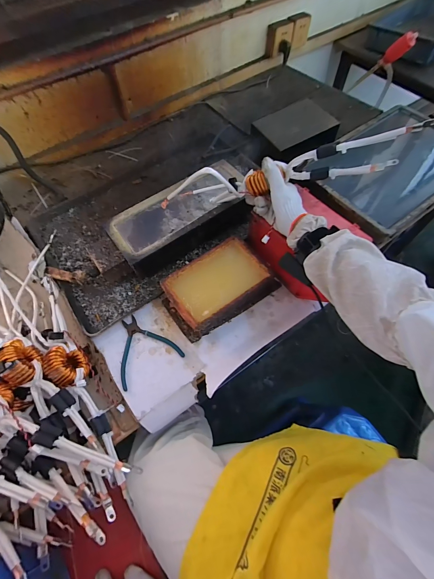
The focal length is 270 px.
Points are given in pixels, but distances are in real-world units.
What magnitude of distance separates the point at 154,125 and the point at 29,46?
367mm

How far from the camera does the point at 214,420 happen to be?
125.9cm

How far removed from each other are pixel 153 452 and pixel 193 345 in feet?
0.658

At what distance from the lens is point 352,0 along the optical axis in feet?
3.754

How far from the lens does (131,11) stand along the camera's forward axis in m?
0.726

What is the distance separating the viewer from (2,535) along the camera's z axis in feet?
1.271

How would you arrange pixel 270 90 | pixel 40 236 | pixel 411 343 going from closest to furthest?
1. pixel 411 343
2. pixel 40 236
3. pixel 270 90

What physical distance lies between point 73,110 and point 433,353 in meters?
1.023

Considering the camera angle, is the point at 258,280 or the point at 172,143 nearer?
the point at 258,280

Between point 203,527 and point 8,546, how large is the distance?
273 mm

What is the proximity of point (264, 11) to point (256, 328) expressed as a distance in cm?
107.0

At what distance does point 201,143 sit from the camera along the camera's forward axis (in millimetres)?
837

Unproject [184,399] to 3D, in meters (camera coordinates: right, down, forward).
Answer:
(-0.063, 0.212, 0.523)

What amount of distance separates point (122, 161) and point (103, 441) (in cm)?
76.7

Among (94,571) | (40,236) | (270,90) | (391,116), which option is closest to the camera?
(94,571)

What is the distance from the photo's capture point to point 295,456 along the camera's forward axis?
0.469 metres

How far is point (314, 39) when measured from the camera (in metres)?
1.109

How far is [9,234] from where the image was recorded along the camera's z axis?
646 mm

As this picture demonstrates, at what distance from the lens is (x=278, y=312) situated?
575 mm

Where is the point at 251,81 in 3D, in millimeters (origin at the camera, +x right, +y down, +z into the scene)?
(133, -810, 1061)

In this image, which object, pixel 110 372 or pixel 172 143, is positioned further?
pixel 172 143

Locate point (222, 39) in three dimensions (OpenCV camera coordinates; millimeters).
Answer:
(17, -832, 907)

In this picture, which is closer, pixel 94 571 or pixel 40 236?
pixel 94 571
